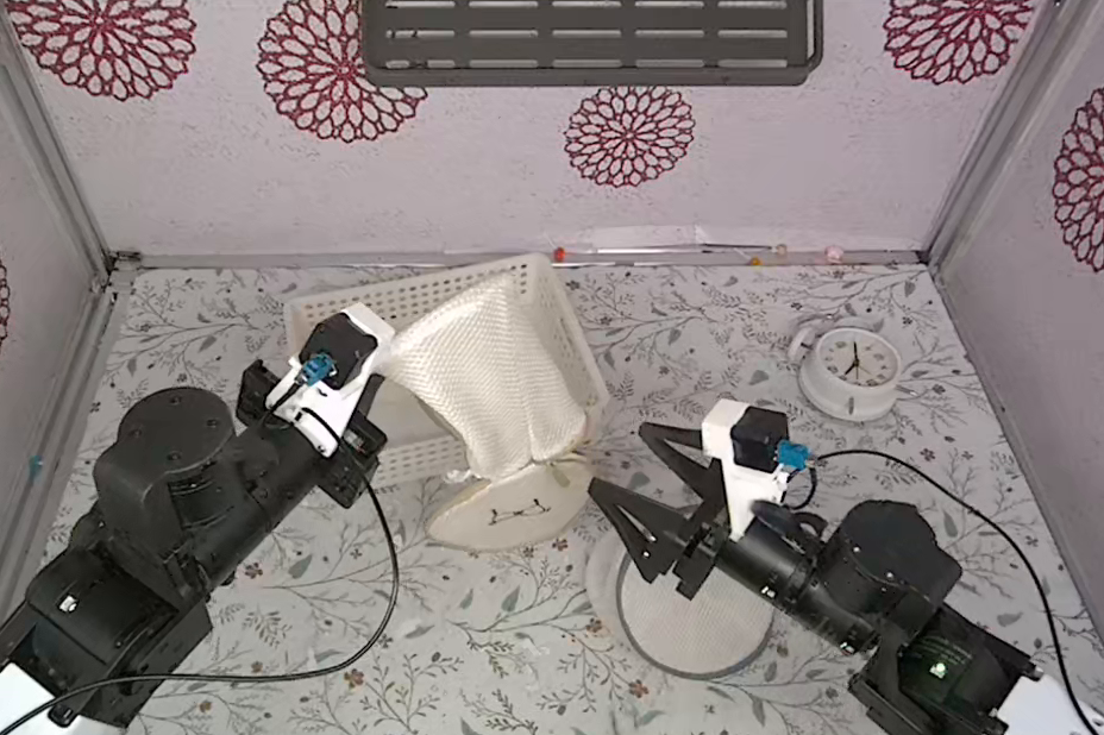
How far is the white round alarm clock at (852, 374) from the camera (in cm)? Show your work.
Opposite edges: (801, 374), (902, 374)
True span: about 11.6 cm
Span in pixels = 902 - 801 = 101 px
Focal length: about 890 px
Distance from the camera = focal length * true span / span in pixels = 890 * 11.6 / 101 = 102.2 cm
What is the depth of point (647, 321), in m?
1.18
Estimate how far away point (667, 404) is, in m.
1.08
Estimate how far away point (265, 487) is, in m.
0.52
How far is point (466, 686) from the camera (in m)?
0.87
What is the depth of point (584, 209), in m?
1.24
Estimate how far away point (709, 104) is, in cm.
112.0
